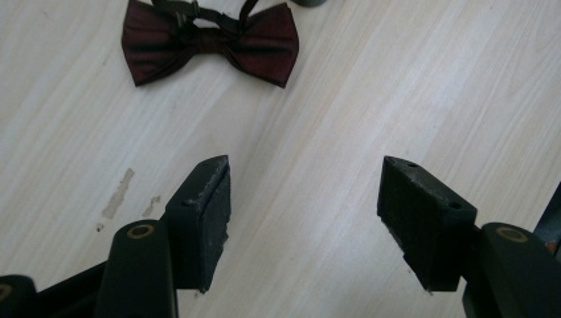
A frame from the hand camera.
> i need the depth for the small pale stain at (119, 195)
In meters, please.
0.204 m.
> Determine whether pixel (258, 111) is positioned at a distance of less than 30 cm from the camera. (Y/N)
Y.
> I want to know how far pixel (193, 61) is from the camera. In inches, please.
8.1 in.
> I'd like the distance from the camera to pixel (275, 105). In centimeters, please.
21.1 cm.
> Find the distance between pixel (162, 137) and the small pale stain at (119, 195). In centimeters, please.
5.1 cm.
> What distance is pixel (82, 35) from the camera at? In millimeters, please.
202 mm.
